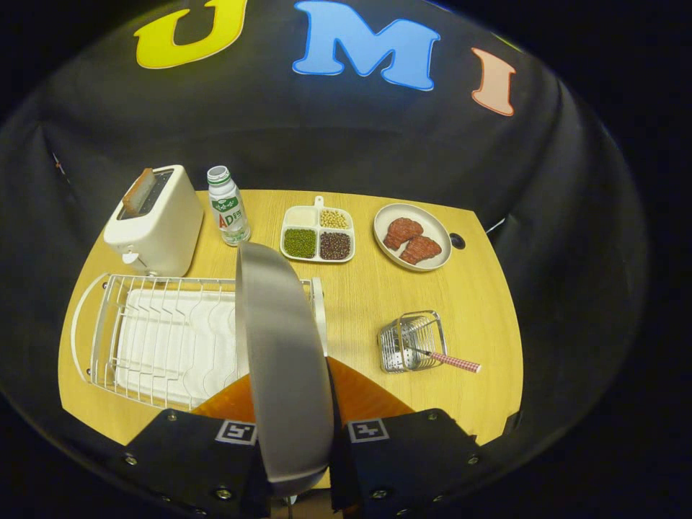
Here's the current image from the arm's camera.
[request] I need to know: is the point at (238, 238) nearer the camera than the dish rack at (163, 339) is? Return a boolean.
[reply] false
[request] What depth would a depth sensor at the camera report for the spoon at (447, 358)?
[reply] approx. 0.282 m
[request] How far away does the white toaster at (156, 220) sit from the point where this was shot?
[reply] approx. 0.270 m
[request] Work out how far the point at (219, 99) is from the camera's viewpoint.
[reply] approx. 0.349 m
[request] Work out how far the wooden table at (473, 317) is from the white toaster at (156, 220).
[reply] approx. 0.645 m
